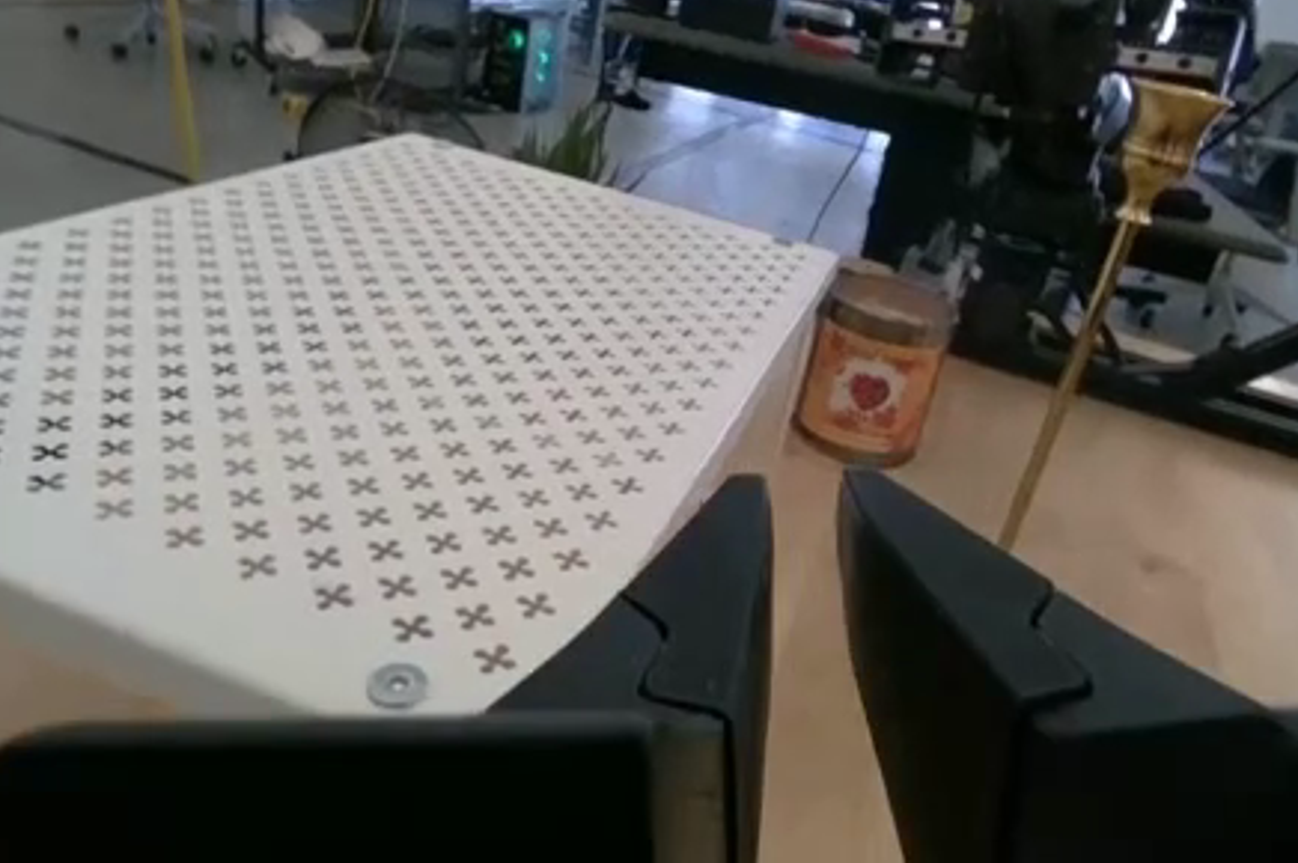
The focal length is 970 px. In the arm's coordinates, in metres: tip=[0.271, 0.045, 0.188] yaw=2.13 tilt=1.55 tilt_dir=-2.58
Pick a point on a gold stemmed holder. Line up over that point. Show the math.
Gold stemmed holder: pixel (1180, 108)
Where the gripper would land: below the picture
Gap right in the picture ≈ 0.127 m
Gap up in the picture ≈ 0.207 m
Picture right, in the arm's axes = (cos(yaw), sin(yaw)) = (cos(2.13), sin(2.13)) = (-0.531, 0.848)
Picture up, in the arm's axes = (-sin(yaw), cos(yaw)) = (-0.848, -0.531)
Move = gap right · picture right + gap up · picture up = 0.127 · (-0.531, 0.848) + 0.207 · (-0.848, -0.531) = (-0.243, -0.002) m
New position = tip + move = (0.271, 0.045) + (-0.243, -0.002) = (0.028, 0.043) m
Distance to move = √((-0.243)² + (-0.002)²) = 0.243 m
Lined up before the move (within 0.02 m)? 0.243 ≥ 0.02, so no
